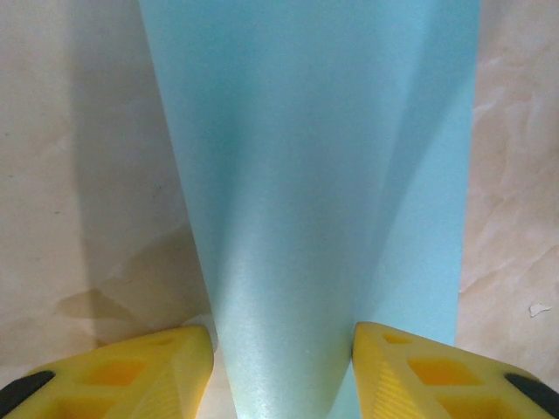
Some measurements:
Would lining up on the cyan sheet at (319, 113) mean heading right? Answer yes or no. yes
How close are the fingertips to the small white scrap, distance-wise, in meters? 0.130
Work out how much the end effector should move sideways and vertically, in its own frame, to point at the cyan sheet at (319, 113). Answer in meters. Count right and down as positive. [0.010, -0.057]
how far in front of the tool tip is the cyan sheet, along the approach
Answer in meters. 0.015
